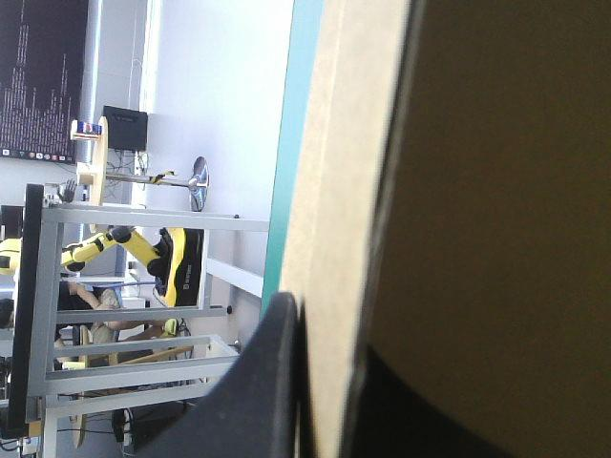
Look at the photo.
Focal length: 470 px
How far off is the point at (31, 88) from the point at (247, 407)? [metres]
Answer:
4.37m
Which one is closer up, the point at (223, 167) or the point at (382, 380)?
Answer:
The point at (382, 380)
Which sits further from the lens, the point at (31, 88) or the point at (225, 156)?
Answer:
The point at (31, 88)
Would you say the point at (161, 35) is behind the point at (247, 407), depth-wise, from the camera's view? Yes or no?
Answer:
Yes
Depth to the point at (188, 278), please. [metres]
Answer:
2.52m
